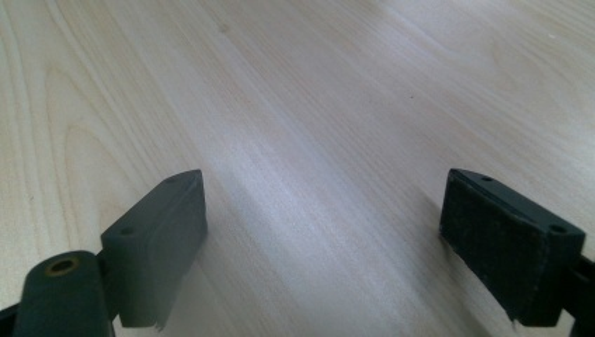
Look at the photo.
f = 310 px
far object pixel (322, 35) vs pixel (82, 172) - Pixel (322, 35)
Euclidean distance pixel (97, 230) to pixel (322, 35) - 5 inches
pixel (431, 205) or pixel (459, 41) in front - Pixel (431, 205)
